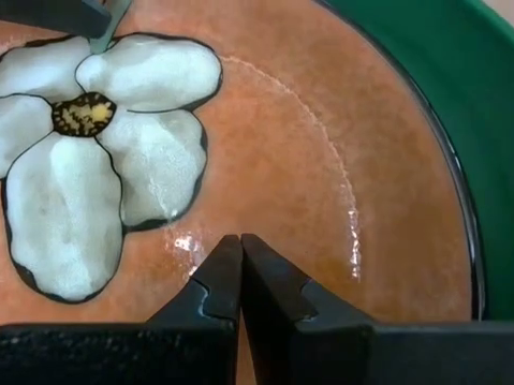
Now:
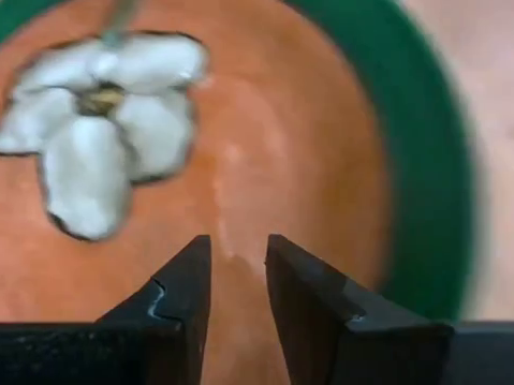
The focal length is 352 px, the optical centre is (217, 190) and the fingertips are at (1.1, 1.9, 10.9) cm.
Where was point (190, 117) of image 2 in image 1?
[199, 144]
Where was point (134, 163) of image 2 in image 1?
[127, 200]
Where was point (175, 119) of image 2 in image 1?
[181, 146]
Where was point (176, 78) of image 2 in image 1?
[182, 94]
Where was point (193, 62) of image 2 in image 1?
[204, 74]
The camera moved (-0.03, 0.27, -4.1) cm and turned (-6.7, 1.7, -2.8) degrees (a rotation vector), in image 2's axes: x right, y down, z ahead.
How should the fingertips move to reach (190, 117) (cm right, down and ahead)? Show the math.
Match in image 1: (199, 144)
Lens distortion: small
With the camera's turn undone = (199, 144) rotated by (6.7, -1.7, 2.8) degrees = (191, 100)
Shift in y = 100 − 117 = -17 px
Pixels from centre = 100 − 190 = -90 px
Depth = (focal length × move down − pixels from centre × move ahead) / shift = (352 × 0.27 − (-90) × (-4.1)) / (-17) = (95.04 − 369) / (-17) = -273.96 / (-17) = 16.1 cm
Right of the camera = (x − centre x) × depth / focal length = (190 − 217) × 16.1 / 352 = -1.2 cm
Down from the camera = (y − centre y) × depth / focal length = (117 − 190) × 16.1 / 352 = -3.3 cm
From the fingertips = (right, down, depth) − fingertips = (-1.2, -3.3, 16.1) − (1.1, 1.9, 10.9) = (-2.3, -5.2, 5.2) cm
Between the fingers? no
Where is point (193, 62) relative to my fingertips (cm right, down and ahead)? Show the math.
Match in image 1: (204, 74)
Lens distortion: small
With the camera's turn undone = (204, 74) rotated by (6.7, -1.7, 2.8) degrees = (200, 25)
Shift in y = 25 − 62 = -37 px
Pixels from centre = 25 − 190 = -165 px
Depth = (focal length × move down − pixels from centre × move ahead) / shift = (352 × 0.27 − (-165) × (-4.1)) / (-37) = (95.04 − 676.5) / (-37) = -581.46 / (-37) = 15.7 cm
Right of the camera = (x − centre x) × depth / focal length = (193 − 217) × 15.7 / 352 = -1.1 cm
Down from the camera = (y − centre y) × depth / focal length = (62 − 190) × 15.7 / 352 = -5.7 cm
From the fingertips = (right, down, depth) − fingertips = (-1.1, -5.7, 15.7) − (1.1, 1.9, 10.9) = (-2.2, -7.6, 4.8) cm
Between the fingers? no
